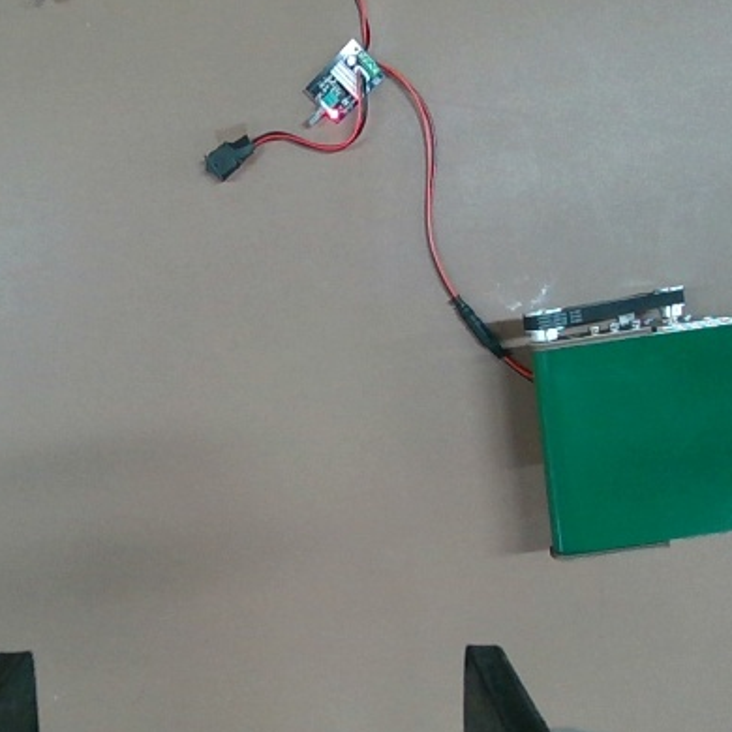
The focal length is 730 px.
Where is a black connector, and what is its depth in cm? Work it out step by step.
Pixel: (229, 156)
Endpoints: (210, 173), (246, 137)
Size in pixels = √((246 - 210)² + (173 - 137)²) = 51 px
Actual size ≈ 3.8 cm
Distance = focal length × actual size / size in pixels = 730 × 3.8 / 51 = 54.4 cm
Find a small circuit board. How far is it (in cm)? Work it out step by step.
Pixel: (351, 77)
Endpoints: (308, 118), (371, 56)
Size in pixels = √((371 - 308)² + (118 - 56)²) = 88 px
Actual size ≈ 6.3 cm
Distance = focal length × actual size / size in pixels = 730 × 6.3 / 88 = 52.3 cm
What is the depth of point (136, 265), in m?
0.566
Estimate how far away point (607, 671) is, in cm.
60.3
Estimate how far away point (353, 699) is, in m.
0.612
